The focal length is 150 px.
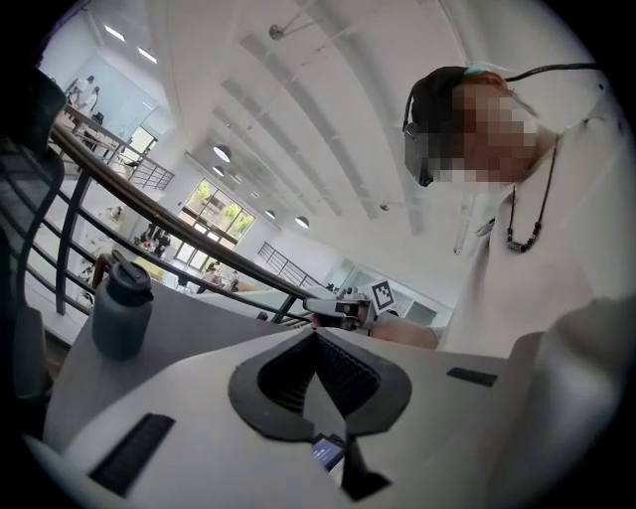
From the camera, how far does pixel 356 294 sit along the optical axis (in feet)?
1.09

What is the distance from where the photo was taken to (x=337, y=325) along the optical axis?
0.31 meters

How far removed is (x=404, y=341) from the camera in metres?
0.29

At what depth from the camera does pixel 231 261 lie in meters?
0.60

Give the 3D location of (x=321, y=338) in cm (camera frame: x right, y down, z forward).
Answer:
(0.2, 5.8, 9.5)

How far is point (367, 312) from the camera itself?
297 millimetres

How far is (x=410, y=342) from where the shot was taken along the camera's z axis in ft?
0.96

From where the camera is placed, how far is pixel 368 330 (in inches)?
11.86

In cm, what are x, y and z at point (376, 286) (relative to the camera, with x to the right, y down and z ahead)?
(12.8, 7.1, 31.4)

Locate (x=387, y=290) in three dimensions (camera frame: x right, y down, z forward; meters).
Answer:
(0.157, 0.082, 0.318)

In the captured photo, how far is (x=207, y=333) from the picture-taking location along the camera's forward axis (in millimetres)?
416

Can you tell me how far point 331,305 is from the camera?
0.29 metres
